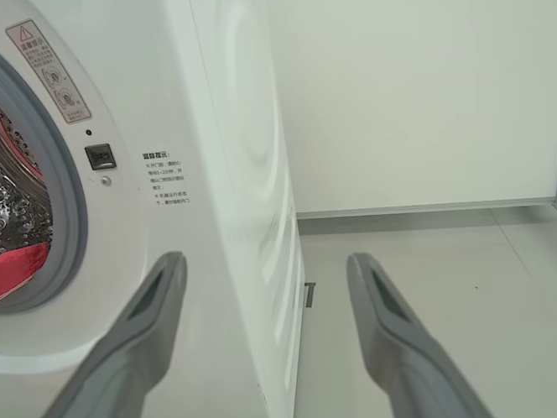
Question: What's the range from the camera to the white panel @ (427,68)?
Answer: 847 millimeters

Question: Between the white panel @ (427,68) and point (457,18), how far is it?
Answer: 94 millimeters

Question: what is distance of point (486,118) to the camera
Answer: 880 millimeters

